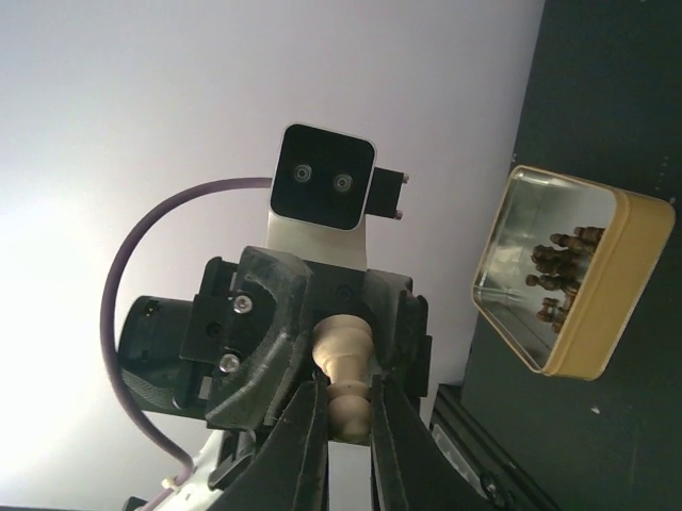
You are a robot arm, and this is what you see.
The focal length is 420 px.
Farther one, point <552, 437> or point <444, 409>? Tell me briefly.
Point <444, 409> is more distant.
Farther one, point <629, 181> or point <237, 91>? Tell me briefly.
Point <237, 91> is more distant.
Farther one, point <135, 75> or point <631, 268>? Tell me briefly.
Point <135, 75> is more distant.
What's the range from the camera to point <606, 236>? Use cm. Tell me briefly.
The camera is 34.0 centimeters from point <606, 236>.
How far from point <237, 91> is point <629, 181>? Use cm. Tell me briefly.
Just about 52.5 centimeters.
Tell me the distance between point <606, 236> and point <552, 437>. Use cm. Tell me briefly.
Somewhere around 23.2 centimeters.
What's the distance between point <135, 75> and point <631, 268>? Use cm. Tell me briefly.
About 66.7 centimeters apart.
